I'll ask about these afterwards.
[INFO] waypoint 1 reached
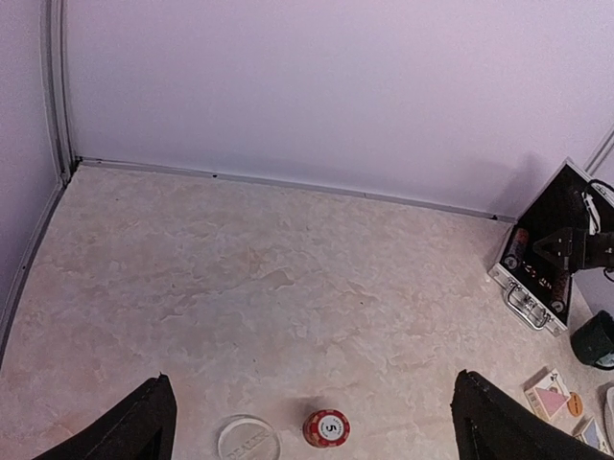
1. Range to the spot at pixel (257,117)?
The spot at pixel (257,117) sits 508 millimeters from the camera.
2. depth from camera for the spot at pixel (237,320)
The spot at pixel (237,320) has a depth from the camera of 382 millimeters.
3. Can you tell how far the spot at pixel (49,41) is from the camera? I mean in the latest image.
As far as I can tell, the spot at pixel (49,41) is 301 millimeters from the camera.
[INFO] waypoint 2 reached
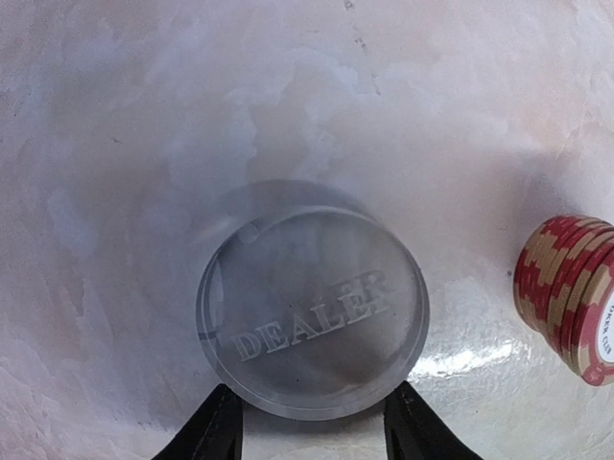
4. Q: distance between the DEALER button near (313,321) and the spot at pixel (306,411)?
In the real scene, the DEALER button near (313,321) and the spot at pixel (306,411) are separated by 30 millimeters, point to point.
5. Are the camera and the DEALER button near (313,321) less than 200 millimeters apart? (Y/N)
Y
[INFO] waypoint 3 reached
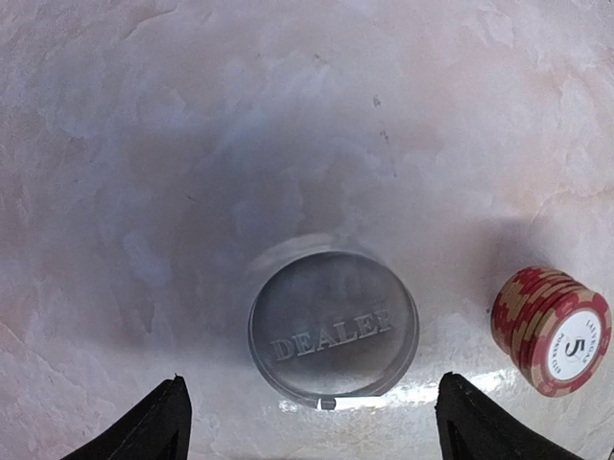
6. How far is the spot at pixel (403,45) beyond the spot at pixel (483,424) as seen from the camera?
Subtracting the depth of the spot at pixel (483,424) from that of the spot at pixel (403,45) gives 52 millimeters.
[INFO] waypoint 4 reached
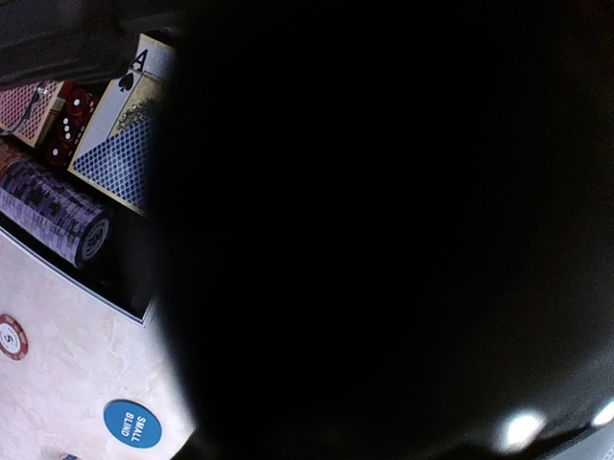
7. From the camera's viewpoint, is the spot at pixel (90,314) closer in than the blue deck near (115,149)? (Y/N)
N
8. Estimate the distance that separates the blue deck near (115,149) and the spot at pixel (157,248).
Measured in 3D, the distance from the blue deck near (115,149) to the spot at pixel (157,248) is 61 millimeters.
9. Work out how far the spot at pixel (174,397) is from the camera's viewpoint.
The range from the camera to the spot at pixel (174,397) is 213 millimeters.
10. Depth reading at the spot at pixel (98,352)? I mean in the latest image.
The distance from the camera to the spot at pixel (98,352) is 201 millimeters.
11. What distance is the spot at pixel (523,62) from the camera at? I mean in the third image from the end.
Looking through the camera, the spot at pixel (523,62) is about 82 millimeters away.
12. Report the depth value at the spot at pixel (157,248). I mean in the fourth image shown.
Along the camera's viewing axis, the spot at pixel (157,248) is 178 millimeters out.
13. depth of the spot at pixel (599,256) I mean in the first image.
The distance between the lens and the spot at pixel (599,256) is 376 millimeters.
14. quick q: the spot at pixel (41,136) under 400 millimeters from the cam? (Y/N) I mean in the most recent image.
Y
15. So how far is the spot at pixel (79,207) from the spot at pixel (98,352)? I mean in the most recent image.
The 3D distance between the spot at pixel (79,207) and the spot at pixel (98,352) comes to 114 millimeters.
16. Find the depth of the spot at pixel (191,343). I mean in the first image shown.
The spot at pixel (191,343) lies at roughly 344 millimeters from the camera.
